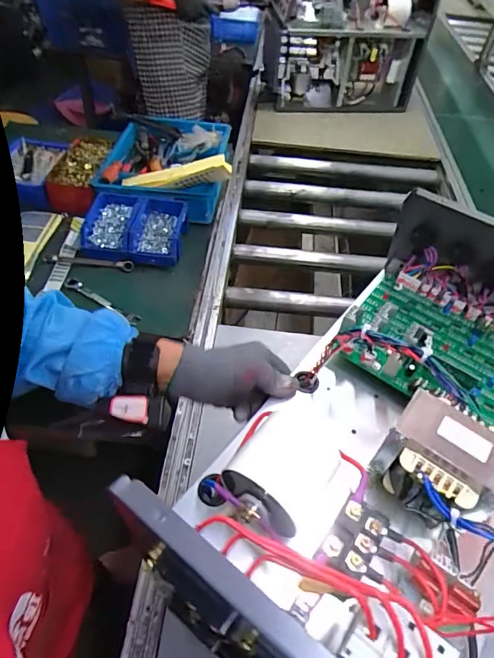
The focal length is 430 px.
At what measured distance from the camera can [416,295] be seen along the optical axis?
0.55 metres

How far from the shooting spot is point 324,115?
1430 millimetres

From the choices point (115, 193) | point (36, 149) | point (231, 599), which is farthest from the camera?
point (36, 149)

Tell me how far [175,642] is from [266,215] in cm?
91.1

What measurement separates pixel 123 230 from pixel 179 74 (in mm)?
926

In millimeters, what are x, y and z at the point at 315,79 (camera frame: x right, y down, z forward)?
(241, -883, 1529)

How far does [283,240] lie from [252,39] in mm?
1030

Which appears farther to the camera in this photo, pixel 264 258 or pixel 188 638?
pixel 264 258

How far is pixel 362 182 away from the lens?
123.1cm

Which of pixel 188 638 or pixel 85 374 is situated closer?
pixel 85 374

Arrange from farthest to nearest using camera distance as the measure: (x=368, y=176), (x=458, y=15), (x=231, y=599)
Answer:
(x=458, y=15) → (x=368, y=176) → (x=231, y=599)

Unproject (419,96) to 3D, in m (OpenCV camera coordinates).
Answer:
(0.647, -0.873, 1.624)

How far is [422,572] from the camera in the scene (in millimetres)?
333

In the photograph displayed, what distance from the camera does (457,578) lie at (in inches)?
13.01

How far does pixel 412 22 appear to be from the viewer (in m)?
1.28

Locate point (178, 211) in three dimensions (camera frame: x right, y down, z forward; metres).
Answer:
(-0.153, -0.260, 0.959)

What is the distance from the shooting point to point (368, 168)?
130.7 cm

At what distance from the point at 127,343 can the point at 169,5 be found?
1.27 meters

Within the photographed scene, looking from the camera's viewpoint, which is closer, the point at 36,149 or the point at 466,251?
the point at 466,251

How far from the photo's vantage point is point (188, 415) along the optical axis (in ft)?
2.41

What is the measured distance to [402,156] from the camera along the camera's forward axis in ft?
4.31

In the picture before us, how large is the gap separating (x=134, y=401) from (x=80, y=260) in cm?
55.8

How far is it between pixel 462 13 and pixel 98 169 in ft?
6.98
